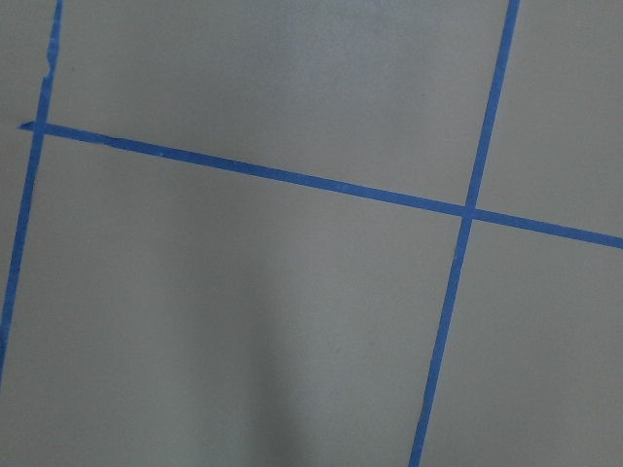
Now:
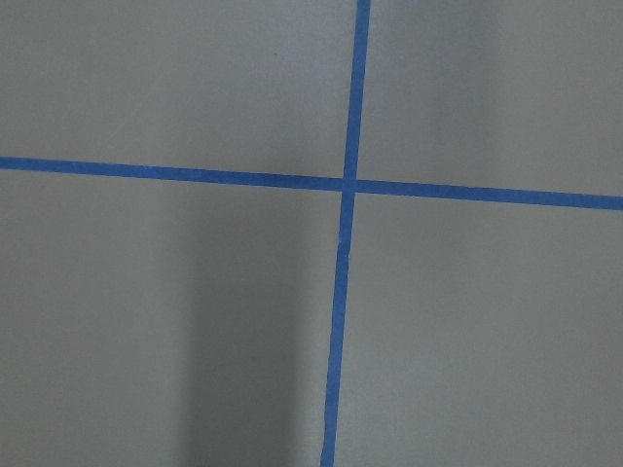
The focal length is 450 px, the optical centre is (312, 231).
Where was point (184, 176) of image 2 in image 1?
[332, 187]
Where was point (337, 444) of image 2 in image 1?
[430, 415]
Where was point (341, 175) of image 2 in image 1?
[462, 203]
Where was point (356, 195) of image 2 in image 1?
[473, 221]
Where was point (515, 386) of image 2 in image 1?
[571, 381]
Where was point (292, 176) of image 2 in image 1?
[423, 199]
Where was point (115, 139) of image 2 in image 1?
[274, 147]
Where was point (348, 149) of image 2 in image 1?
[471, 182]
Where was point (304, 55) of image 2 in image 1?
[446, 100]
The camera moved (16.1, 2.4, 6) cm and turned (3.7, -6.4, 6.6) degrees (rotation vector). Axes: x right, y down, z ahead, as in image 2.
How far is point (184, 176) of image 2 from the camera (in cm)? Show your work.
In image 1: (332, 187)
Lens distortion: small
With the camera's turn undone = (332, 187) rotated by (-3.7, 6.4, -6.6) degrees = (379, 211)
Disparity in x = 379 - 184 = 195 px
Pixels from centre = 379 - 312 = 67 px
Depth = (focal length * move right - pixels from centre * move ahead) / disparity = (450 * 16.1 - 67 * 6) / 195 = (7245 - 402) / 195 = 6843 / 195 = 35.1 cm
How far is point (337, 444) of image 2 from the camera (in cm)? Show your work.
In image 1: (430, 415)
Lens distortion: small
With the camera's turn undone = (430, 415) rotated by (-3.7, 6.4, -6.6) degrees = (514, 439)
Disparity in x = 514 - 337 = 177 px
Pixels from centre = 514 - 312 = 202 px
Depth = (focal length * move right - pixels from centre * move ahead) / disparity = (450 * 16.1 - 202 * 6) / 177 = (7245 - 1212) / 177 = 6033 / 177 = 34.1 cm
